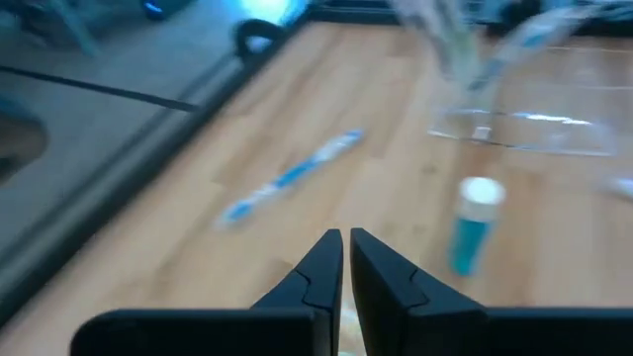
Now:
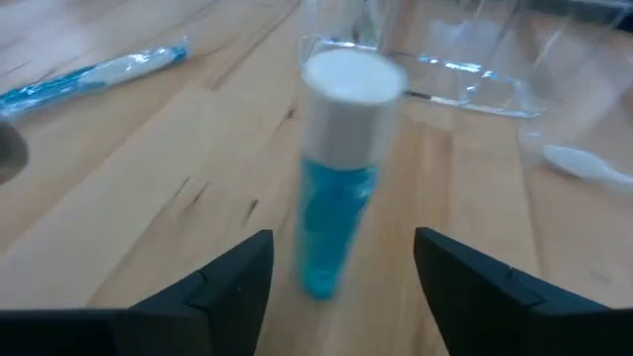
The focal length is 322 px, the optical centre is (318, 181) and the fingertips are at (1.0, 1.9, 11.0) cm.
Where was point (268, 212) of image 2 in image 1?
[429, 232]
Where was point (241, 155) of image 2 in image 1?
[406, 200]
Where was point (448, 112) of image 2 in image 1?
[540, 156]
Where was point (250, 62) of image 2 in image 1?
[398, 134]
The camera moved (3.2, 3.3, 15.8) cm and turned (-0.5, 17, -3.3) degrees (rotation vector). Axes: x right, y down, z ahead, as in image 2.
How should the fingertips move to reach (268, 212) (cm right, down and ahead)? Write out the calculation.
In image 1: (429, 232)
Lens distortion: small
Without the rotation = (429, 232) rotated by (0.5, -17, 3.3) degrees = (327, 230)
Disparity in x = 327 - 268 = 59 px
Pixels from centre = 327 - 318 = 9 px
Depth = (focal length * move right - pixels from centre * move ahead) / disparity = (322 * 3.2 - 9 * 15.8) / 59 = (1030.4 - 142.2) / 59 = 888.2 / 59 = 15.1 cm
Right of the camera = (x - centre x) * depth / focal length = (268 - 318) * 15.1 / 322 = -2.3 cm
Down from the camera = (y - centre y) * depth / focal length = (212 - 181) * 15.1 / 322 = 1.5 cm
From the fingertips = (right, down, depth) - fingertips = (-2.3, 1.5, 15.1) - (1.0, 1.9, 11.0) = (-3.3, -0.4, 4.1) cm
If I closed now, would that point be between the fingertips? no
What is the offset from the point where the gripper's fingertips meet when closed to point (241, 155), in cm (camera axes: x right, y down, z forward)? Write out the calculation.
In image 1: (406, 200)
Lens distortion: small
Without the rotation = (406, 200) rotated by (0.5, -17, 3.3) degrees = (307, 199)
Disparity in x = 307 - 241 = 66 px
Pixels from centre = 307 - 318 = -11 px
Depth = (focal length * move right - pixels from centre * move ahead) / disparity = (322 * 3.2 - (-11) * 15.8) / 66 = (1030.4 - (-173.8)) / 66 = 1204.2 / 66 = 18.2 cm
Right of the camera = (x - centre x) * depth / focal length = (241 - 318) * 18.2 / 322 = -4.4 cm
Down from the camera = (y - centre y) * depth / focal length = (155 - 181) * 18.2 / 322 = -1.5 cm
From the fingertips = (right, down, depth) - fingertips = (-4.4, -1.5, 18.2) - (1.0, 1.9, 11.0) = (-5.4, -3.4, 7.2) cm
If I closed now, would that point be between the fingertips? no
